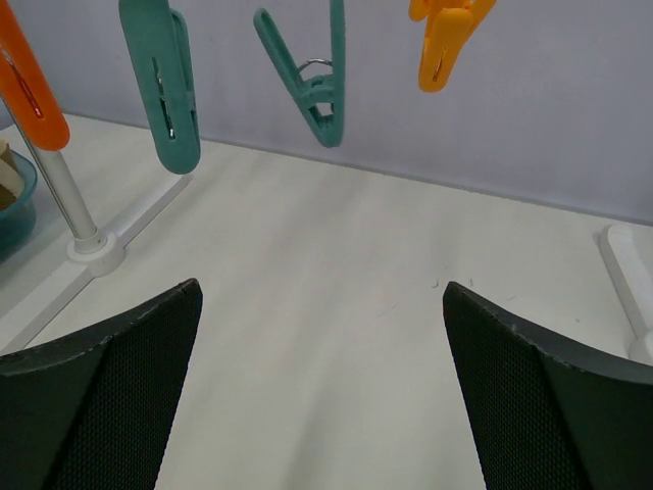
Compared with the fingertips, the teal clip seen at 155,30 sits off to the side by 5 cm to the left.
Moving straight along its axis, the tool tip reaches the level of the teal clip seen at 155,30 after 5 cm.
